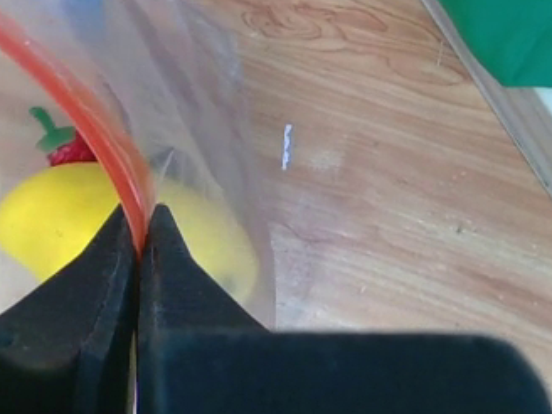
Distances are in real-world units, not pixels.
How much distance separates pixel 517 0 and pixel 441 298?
184 millimetres

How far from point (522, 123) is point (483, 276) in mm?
89

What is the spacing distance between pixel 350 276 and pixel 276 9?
0.520 feet

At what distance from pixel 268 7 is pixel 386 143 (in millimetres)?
103

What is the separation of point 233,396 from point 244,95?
13.75 inches

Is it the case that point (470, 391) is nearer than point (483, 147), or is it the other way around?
point (470, 391)

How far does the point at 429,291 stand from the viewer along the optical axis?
394mm

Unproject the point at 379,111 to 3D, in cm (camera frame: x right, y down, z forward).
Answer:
(5.8, -5.5, 38.4)

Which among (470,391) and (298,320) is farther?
(298,320)

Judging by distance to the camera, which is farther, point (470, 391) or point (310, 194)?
point (310, 194)

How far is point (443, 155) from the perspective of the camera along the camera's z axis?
39.0cm

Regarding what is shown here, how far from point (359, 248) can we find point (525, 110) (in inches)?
4.50

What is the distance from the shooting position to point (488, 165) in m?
0.394

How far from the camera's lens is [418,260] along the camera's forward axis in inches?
15.42

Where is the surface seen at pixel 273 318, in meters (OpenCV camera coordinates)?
(-0.003, 0.062, 0.381)

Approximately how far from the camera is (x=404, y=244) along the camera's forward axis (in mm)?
390

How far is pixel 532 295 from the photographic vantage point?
1.314 feet

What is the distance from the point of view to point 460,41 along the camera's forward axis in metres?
0.377

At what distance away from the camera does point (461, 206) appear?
0.393 metres

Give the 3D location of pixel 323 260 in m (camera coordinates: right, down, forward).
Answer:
(0.026, 0.029, 0.385)

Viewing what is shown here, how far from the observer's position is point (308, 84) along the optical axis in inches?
14.90
